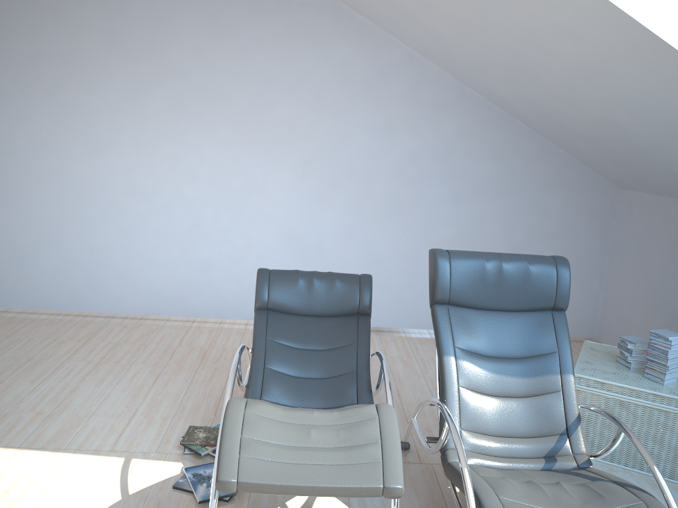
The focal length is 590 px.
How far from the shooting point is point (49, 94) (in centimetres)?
507

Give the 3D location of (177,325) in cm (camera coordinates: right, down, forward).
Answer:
(-149, 66, 541)

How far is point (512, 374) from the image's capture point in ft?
9.64

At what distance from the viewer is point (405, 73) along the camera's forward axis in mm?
5156

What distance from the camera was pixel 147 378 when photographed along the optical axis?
4.23m

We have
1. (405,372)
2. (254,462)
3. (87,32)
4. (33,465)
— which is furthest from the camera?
(87,32)

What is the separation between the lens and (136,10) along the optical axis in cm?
497

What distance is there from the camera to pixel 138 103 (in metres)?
5.12

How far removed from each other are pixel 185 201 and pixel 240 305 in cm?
109

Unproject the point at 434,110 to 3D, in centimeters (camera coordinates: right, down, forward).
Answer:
(85, -128, 523)

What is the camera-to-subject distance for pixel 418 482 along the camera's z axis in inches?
125

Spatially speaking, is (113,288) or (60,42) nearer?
(60,42)

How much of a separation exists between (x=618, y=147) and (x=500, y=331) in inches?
79.0

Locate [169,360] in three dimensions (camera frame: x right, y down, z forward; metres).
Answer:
(-1.32, 0.83, 4.59)

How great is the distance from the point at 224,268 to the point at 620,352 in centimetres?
335

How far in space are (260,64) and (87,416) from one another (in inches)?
124

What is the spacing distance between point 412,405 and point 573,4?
8.81ft

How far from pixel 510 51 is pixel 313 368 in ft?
7.45

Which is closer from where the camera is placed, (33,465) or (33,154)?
(33,465)

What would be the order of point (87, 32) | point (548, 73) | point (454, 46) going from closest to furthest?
point (548, 73) < point (454, 46) < point (87, 32)

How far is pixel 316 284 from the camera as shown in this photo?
366 centimetres

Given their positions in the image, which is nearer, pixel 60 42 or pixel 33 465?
pixel 33 465

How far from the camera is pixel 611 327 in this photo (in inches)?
215
